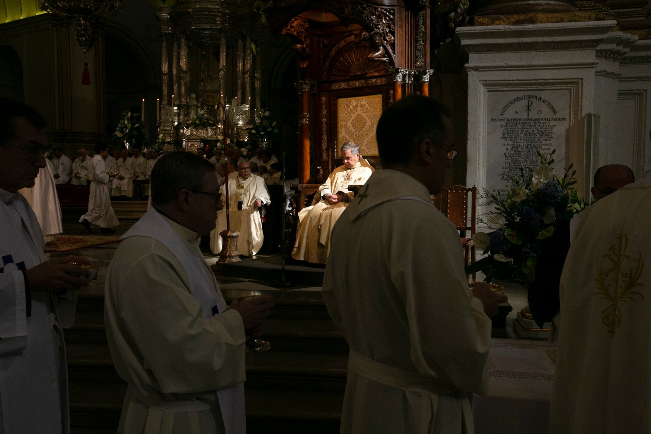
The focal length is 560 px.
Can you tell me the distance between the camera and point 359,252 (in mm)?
1604

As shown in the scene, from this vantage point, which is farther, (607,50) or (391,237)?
(607,50)

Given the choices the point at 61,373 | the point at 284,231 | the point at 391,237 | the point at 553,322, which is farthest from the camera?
the point at 284,231

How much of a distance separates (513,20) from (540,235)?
4439 mm

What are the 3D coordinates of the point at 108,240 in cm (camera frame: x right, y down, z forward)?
(-374, 41, 959)

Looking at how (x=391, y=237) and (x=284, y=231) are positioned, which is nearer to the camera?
(x=391, y=237)

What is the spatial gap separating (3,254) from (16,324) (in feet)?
0.87

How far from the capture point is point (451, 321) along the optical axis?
4.71 ft

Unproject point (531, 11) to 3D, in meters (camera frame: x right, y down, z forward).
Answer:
(2.44, -2.43, 6.59)

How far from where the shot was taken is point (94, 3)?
604cm

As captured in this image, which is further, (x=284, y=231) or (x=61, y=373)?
(x=284, y=231)

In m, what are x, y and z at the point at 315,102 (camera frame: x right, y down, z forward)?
(-0.13, -1.52, 7.43)

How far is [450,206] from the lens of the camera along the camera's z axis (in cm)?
634

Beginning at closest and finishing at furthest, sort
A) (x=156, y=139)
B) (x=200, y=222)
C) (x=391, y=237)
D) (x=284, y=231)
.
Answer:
(x=391, y=237), (x=200, y=222), (x=284, y=231), (x=156, y=139)

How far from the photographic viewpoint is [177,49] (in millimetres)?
14164

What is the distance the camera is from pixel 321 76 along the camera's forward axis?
24.2 feet

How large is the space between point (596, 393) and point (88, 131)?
18.0 meters

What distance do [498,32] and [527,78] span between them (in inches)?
24.7

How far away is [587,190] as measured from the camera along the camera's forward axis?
571 cm

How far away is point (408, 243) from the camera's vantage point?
1.46m

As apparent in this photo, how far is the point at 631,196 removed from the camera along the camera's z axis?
1862 millimetres

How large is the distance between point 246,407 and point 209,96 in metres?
13.3

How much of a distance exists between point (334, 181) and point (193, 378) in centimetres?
526
